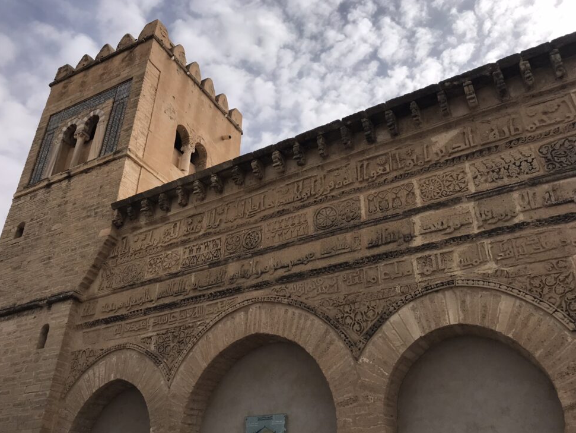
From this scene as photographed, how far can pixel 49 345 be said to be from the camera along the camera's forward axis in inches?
237

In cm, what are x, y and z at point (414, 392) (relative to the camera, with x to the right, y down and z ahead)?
(105, 146, 412)

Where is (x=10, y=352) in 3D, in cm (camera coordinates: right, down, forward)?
(-354, 174, 632)

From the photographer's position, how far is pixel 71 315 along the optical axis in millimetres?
6171

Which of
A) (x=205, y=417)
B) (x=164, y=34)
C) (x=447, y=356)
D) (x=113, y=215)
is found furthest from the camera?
(x=164, y=34)

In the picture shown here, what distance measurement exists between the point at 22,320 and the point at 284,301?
389cm

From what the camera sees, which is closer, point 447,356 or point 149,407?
point 447,356

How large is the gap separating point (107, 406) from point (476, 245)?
179 inches

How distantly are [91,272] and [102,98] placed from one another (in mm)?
3444

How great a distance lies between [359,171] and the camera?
5.14 m

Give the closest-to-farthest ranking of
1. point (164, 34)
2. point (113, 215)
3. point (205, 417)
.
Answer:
point (205, 417)
point (113, 215)
point (164, 34)

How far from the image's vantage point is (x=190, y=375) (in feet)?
16.4

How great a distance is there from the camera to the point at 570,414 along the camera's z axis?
3261 mm

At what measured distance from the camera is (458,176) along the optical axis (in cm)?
450

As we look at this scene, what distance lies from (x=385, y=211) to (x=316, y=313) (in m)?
1.16

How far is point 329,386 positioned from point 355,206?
5.67 ft

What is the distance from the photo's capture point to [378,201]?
190 inches

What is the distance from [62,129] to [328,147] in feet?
17.9

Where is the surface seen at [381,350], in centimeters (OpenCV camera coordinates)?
(76, 110, 408)

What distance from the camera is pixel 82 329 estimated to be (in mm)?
6117

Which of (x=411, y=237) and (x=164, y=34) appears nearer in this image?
(x=411, y=237)

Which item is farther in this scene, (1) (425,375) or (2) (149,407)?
(2) (149,407)

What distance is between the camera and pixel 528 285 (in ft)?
12.2
